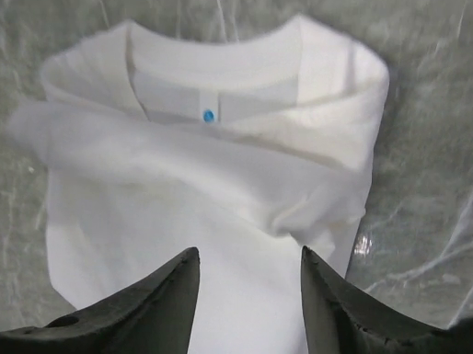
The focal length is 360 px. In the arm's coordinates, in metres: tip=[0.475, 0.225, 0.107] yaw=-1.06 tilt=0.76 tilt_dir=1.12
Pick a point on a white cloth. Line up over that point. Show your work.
White cloth: at (257, 186)
Going straight down, the gripper lands at: (280, 236)
Gap right in the image ≈ -0.013 m
Gap up in the image ≈ 0.023 m
Image right, in the arm's axes = (cos(yaw), sin(yaw)) = (cos(-1.06), sin(-1.06)) = (0.489, -0.872)
Image up, in the arm's axes = (-sin(yaw), cos(yaw)) = (0.872, 0.489)
Move = gap right × image right + gap up × image up = -0.013 × (0.489, -0.872) + 0.023 × (0.872, 0.489) = (0.014, 0.023) m
New position = tip + move = (0.475, 0.225) + (0.014, 0.023) = (0.489, 0.248) m
Distance to move = √(0.014² + 0.023²) = 0.027 m
Lined up to begin with (within 0.02 m)? 0.027 ≥ 0.02, so no
